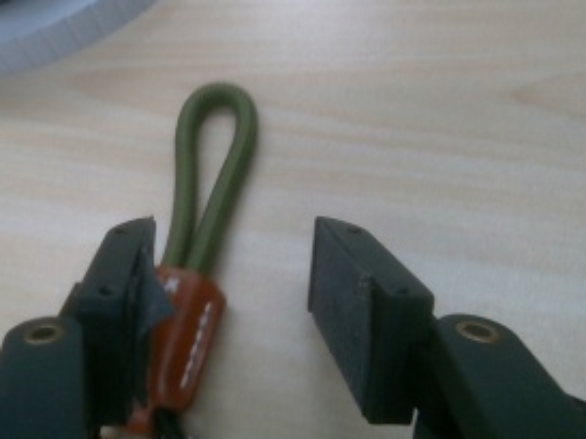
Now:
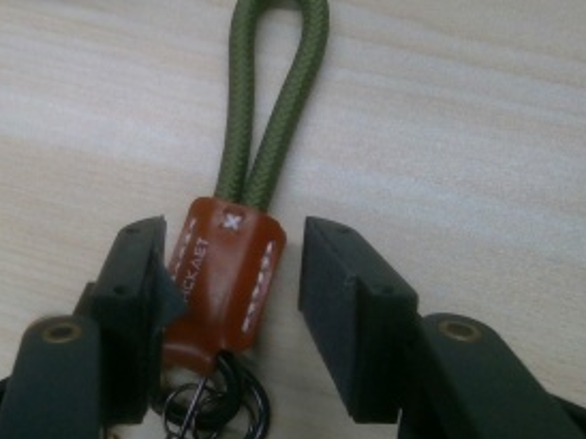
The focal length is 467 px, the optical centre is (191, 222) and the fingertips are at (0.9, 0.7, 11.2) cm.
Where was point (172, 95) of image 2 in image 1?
[128, 187]
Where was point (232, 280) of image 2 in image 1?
[175, 333]
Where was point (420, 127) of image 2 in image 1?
[346, 199]
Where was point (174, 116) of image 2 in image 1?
[129, 205]
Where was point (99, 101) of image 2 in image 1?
[66, 197]
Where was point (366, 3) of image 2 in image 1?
[290, 105]
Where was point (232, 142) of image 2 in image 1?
[177, 219]
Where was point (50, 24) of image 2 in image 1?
[30, 139]
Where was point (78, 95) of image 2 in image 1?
[49, 193]
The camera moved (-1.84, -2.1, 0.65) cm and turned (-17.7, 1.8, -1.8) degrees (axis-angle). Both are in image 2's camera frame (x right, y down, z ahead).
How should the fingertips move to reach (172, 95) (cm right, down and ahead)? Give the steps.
In image 1: (128, 187)
Lens distortion: small
Corrected for the turn = (128, 187) rotated by (17.7, -1.8, 1.8) degrees = (111, 30)
Disparity in y = 30 - 95 = -65 px
Pixels from centre = 30 - 222 = -192 px
Depth = (focal length * move down - pixels from centre * move ahead) / disparity = (467 * (-2.1) - (-192) * 0.65) / (-65) = (-980.7 - (-124.8)) / (-65) = -855.9 / (-65) = 13.2 cm
Right of the camera = (x - centre x) * depth / focal length = (172 - 191) * 13.2 / 467 = -0.5 cm
Down from the camera = (y - centre y) * depth / focal length = (95 - 222) * 13.2 / 467 = -3.6 cm
Offset = (right, down, depth) - fingertips = (-0.5, -3.6, 13.2) - (0.9, 0.7, 11.2) = (-1.4, -4.3, 2.0) cm
Between the fingers? no
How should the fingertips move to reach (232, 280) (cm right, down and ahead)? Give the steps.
In image 1: (175, 333)
Lens distortion: small
Corrected for the turn = (175, 333) rotated by (17.7, -1.8, 1.8) degrees = (160, 186)
Disparity in y = 186 - 280 = -94 px
Pixels from centre = 186 - 222 = -36 px
Depth = (focal length * move down - pixels from centre * move ahead) / disparity = (467 * (-2.1) - (-36) * 0.65) / (-94) = (-980.7 - (-23.4)) / (-94) = -957.3 / (-94) = 10.2 cm
Right of the camera = (x - centre x) * depth / focal length = (232 - 191) * 10.2 / 467 = 0.9 cm
Down from the camera = (y - centre y) * depth / focal length = (280 - 222) * 10.2 / 467 = 1.3 cm
Offset = (right, down, depth) - fingertips = (0.9, 1.3, 10.2) - (0.9, 0.7, 11.2) = (0.0, 0.6, -1.0) cm
Between the fingers? yes
